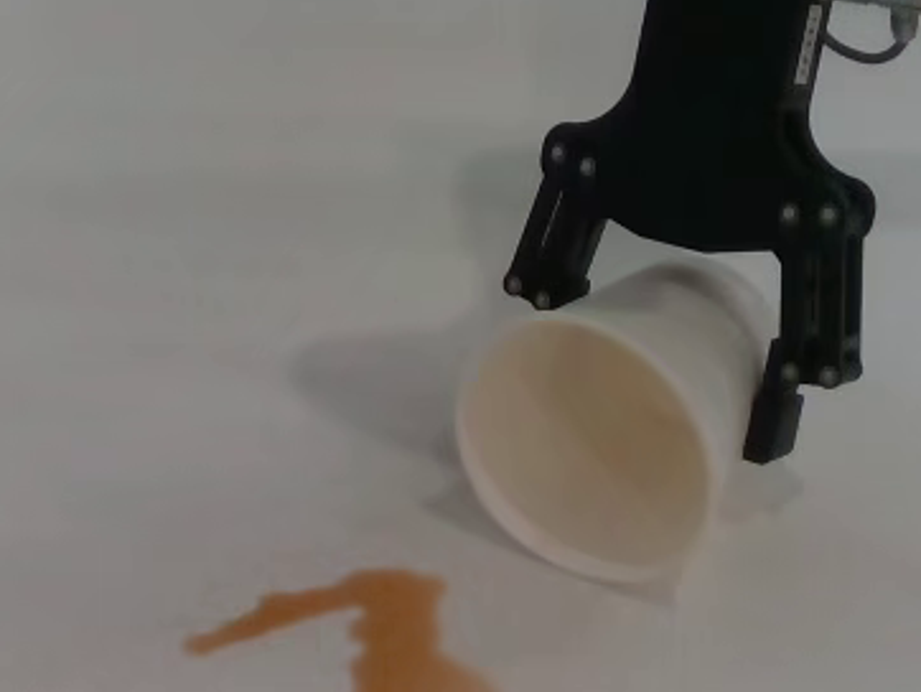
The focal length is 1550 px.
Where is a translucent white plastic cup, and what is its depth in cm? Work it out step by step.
Location: (599, 436)
Endpoints: (458, 386), (743, 442)
Size in pixels = √((743 − 458)² + (442 − 386)²) = 290 px
True size ≈ 7.8 cm
Depth = focal length × true size / size in pixels = 1550 × 7.8 / 290 = 41.7 cm
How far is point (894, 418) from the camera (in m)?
0.47
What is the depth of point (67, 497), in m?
0.44
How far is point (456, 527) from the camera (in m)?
0.42
